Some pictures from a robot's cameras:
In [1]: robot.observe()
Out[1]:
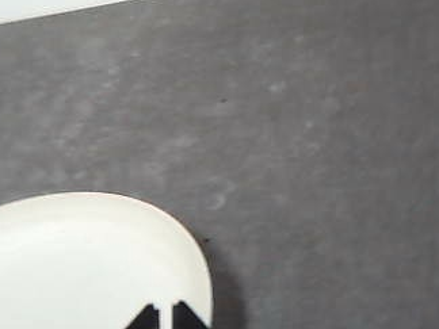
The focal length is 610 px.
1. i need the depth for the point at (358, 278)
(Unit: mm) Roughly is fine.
288 millimeters
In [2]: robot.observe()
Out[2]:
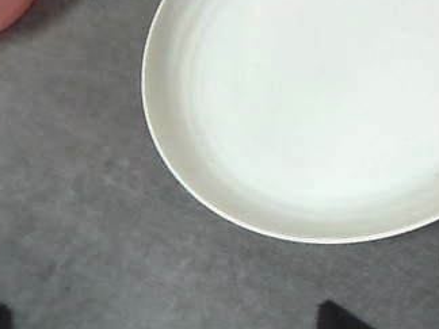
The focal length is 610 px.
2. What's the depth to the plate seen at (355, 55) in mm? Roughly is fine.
330 millimeters
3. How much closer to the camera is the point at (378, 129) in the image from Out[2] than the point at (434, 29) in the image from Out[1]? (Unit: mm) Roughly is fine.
180 millimeters
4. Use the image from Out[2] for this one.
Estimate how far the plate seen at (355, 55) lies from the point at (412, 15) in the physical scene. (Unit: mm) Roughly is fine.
34 millimeters
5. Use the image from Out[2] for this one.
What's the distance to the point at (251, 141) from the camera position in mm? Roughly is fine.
331 millimeters
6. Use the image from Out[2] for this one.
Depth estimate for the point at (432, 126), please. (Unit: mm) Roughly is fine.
305 millimeters
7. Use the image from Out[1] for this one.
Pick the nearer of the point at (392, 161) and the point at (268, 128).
the point at (392, 161)
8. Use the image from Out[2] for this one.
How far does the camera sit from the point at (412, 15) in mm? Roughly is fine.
328 millimeters
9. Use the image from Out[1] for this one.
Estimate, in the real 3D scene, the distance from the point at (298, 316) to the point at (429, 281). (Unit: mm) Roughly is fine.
60 millimeters
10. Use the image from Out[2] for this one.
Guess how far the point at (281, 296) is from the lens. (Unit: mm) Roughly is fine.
303 millimeters
